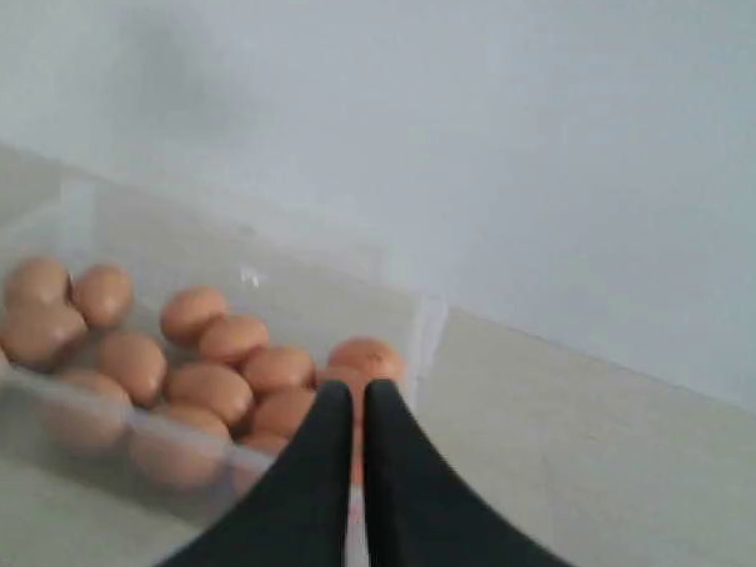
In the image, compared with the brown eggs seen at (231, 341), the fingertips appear lower.
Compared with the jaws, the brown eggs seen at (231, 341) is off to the left.
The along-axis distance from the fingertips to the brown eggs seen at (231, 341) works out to 28.7 centimetres.
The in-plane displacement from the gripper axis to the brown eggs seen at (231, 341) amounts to 9.2 centimetres to the left and 13.5 centimetres down.
